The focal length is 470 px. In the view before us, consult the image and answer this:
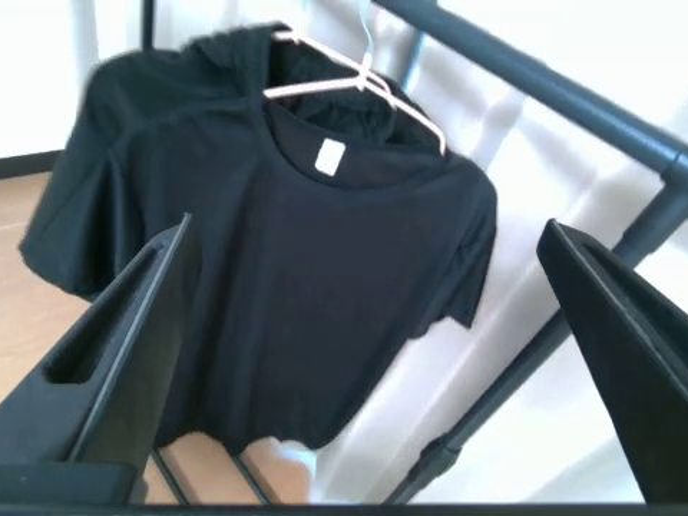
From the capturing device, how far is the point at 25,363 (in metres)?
1.142

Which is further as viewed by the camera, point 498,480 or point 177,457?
point 177,457

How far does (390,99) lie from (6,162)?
1.568 meters

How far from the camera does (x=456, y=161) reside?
541 mm

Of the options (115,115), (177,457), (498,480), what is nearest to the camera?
(115,115)

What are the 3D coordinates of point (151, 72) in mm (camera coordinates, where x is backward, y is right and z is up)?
(-483, -205, 197)

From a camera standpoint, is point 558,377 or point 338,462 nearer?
point 558,377

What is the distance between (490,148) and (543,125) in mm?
61

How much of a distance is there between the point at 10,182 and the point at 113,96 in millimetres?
1385

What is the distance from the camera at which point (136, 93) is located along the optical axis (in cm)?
47.9

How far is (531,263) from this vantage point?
1.955ft

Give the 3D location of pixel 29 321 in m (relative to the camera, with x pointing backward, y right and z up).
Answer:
(-1.222, -0.852, -0.173)

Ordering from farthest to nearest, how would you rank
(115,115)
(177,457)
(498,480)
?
1. (177,457)
2. (498,480)
3. (115,115)

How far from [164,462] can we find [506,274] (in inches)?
38.08

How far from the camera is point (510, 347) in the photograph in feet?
2.129

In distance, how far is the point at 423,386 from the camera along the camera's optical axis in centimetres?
81.1

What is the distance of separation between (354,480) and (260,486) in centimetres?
24.1

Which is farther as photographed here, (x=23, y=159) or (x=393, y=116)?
(x=23, y=159)

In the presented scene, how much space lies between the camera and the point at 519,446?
27.66 inches

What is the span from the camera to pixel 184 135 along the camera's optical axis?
500 millimetres

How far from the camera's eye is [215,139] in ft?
1.655

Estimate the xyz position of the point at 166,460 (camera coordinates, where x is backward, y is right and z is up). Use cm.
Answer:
(-113.1, -44.0, -50.5)

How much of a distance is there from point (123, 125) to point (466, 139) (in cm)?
38.4
